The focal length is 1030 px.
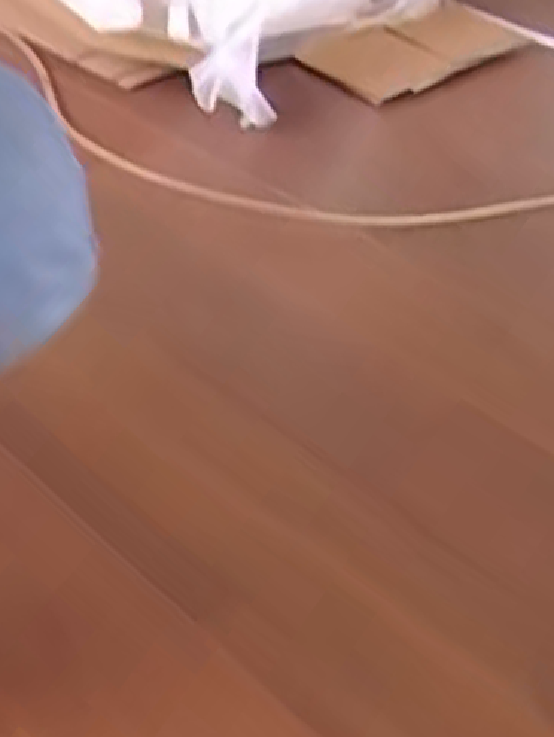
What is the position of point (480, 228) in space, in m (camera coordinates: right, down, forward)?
(0.205, -0.142, 1.054)

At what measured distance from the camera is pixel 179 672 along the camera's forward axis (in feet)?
1.881

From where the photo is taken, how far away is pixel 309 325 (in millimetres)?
877

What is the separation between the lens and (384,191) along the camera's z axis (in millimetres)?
1242

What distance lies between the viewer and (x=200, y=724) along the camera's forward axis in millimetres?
552

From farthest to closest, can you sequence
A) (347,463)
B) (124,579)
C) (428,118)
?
(428,118)
(347,463)
(124,579)

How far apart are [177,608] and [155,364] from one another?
25.5 cm

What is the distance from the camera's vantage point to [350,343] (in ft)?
2.799

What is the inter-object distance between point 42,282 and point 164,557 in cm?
29.4

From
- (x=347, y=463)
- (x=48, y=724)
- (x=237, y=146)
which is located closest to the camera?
(x=48, y=724)

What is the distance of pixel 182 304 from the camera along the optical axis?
0.887 meters

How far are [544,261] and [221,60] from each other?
16.24 inches

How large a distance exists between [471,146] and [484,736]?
81.0 centimetres

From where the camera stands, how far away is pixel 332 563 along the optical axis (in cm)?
66.8

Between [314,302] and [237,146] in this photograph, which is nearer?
[314,302]

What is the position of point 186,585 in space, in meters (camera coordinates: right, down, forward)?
(-0.054, 0.130, 0.627)

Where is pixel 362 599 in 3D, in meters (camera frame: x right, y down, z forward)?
(0.052, 0.141, 0.648)

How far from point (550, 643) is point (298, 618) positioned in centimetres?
14.8

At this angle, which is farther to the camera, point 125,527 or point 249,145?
point 249,145

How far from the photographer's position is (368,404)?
801 millimetres

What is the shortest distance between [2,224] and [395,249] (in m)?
0.644

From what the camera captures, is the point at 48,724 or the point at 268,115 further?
the point at 268,115

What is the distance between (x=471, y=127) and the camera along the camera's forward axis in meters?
1.241
